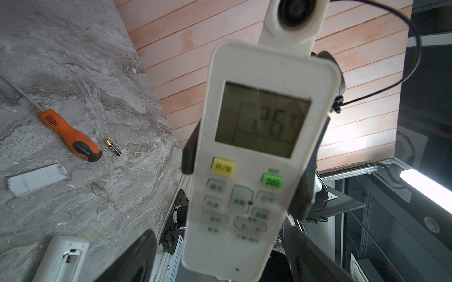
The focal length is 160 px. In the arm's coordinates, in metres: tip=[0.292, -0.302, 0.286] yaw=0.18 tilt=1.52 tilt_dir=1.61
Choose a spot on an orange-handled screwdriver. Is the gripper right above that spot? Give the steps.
Orange-handled screwdriver: pixel (80, 144)
Spot straight below the gripper: (219, 237)
Error right in the picture ≈ -0.030 m
Error up in the picture ≈ 0.179 m
Picture right, in the arm's axes = (cos(yaw), sin(yaw)) = (cos(0.18), sin(0.18)) = (0.984, 0.179)
Picture up, in the arm's axes = (-sin(yaw), cos(yaw)) = (-0.179, 0.984)
Move = error right * picture right + error up * picture up = -0.030 * (0.984, 0.179) + 0.179 * (-0.179, 0.984) = (-0.062, 0.171) m
Goal = tip + move = (0.292, -0.302) + (-0.062, 0.171) = (0.230, -0.131) m
Distance to move = sqrt((-0.062)^2 + 0.171^2) = 0.182 m
Lined up (within 0.02 m)? 0.182 >= 0.02, so no
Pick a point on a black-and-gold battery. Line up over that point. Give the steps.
Black-and-gold battery: pixel (107, 141)
Spot straight below the gripper: (219, 237)
Error right in the picture ≈ 0.001 m
Error up in the picture ≈ 0.243 m
Picture right, in the arm's axes = (cos(yaw), sin(yaw)) = (cos(0.18), sin(0.18)) = (0.984, 0.179)
Picture up, in the arm's axes = (-sin(yaw), cos(yaw)) = (-0.179, 0.984)
Move = error right * picture right + error up * picture up = 0.001 * (0.984, 0.179) + 0.243 * (-0.179, 0.984) = (-0.043, 0.239) m
Goal = tip + move = (0.292, -0.302) + (-0.043, 0.239) = (0.249, -0.063) m
Distance to move = sqrt((-0.043)^2 + 0.239^2) = 0.243 m
Lined up before moving (within 0.02 m)? 0.243 >= 0.02, so no
